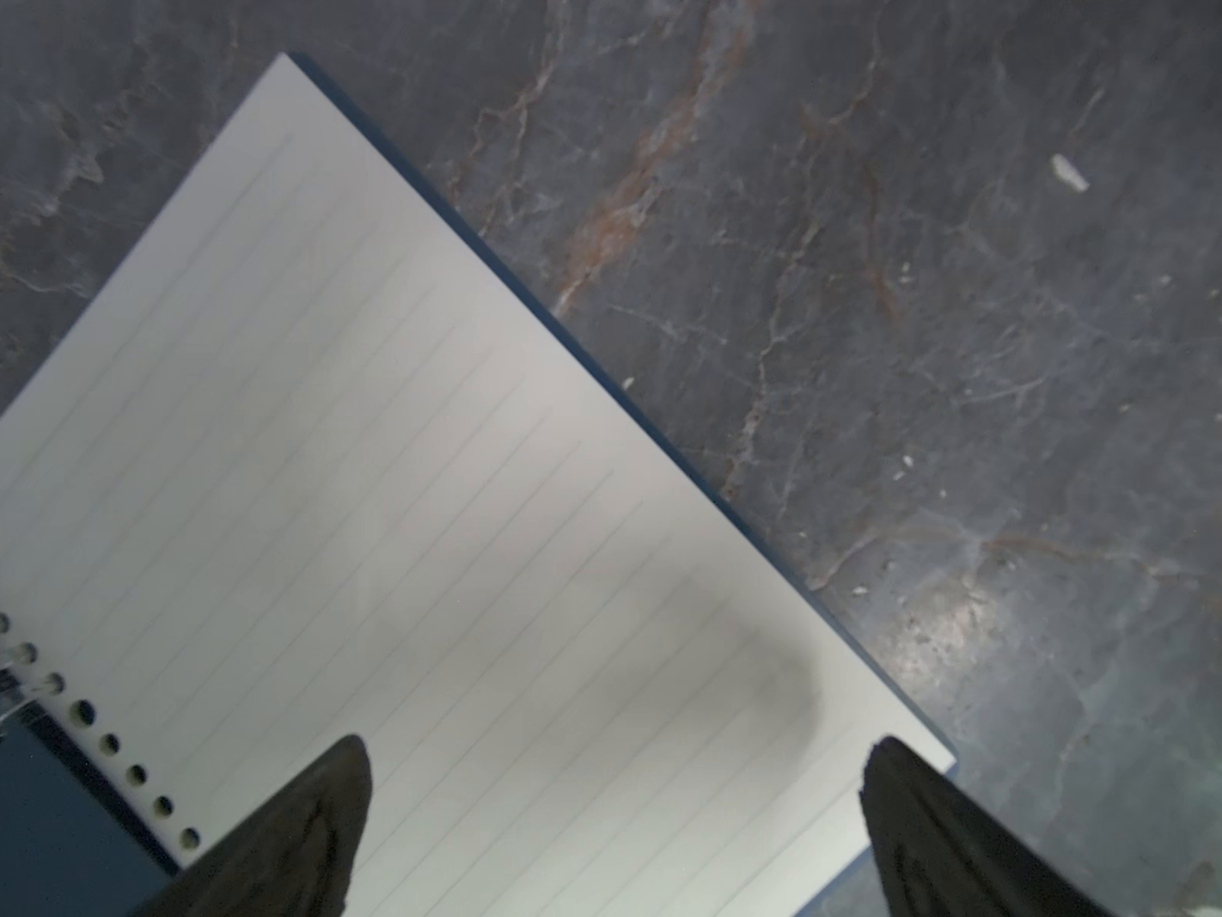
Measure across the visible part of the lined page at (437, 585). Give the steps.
Real size ≈ 15.3 cm
Opposite edges: (166, 850), (622, 405)
Size in the image = √((622 - 166)² + (850 - 405)²) = 637 px
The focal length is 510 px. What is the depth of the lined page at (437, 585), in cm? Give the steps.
Distance = focal length × real size / size in the image = 510 × 15.3 / 637 = 12.2 cm
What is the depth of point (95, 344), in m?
0.121
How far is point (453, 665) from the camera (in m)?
0.118
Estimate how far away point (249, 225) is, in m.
0.117
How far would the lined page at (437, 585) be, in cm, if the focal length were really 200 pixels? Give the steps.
Distance = focal length × real size / size in the image = 200 × 15.3 / 637 = 4.8 cm
